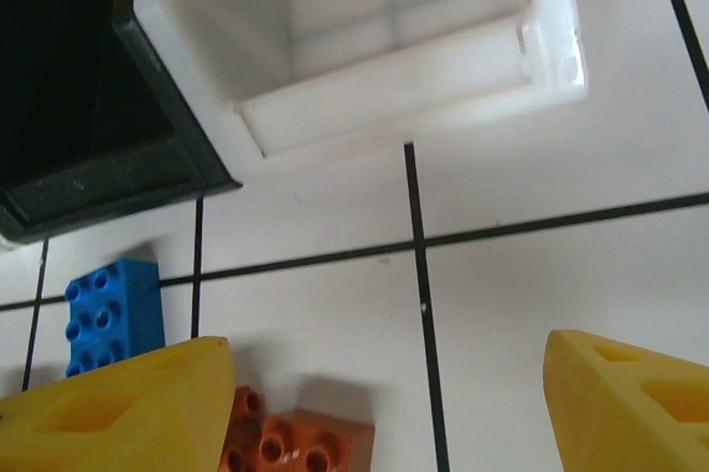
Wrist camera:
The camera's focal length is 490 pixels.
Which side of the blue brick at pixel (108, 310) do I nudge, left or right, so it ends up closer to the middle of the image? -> left
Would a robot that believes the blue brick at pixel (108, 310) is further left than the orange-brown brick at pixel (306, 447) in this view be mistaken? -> no
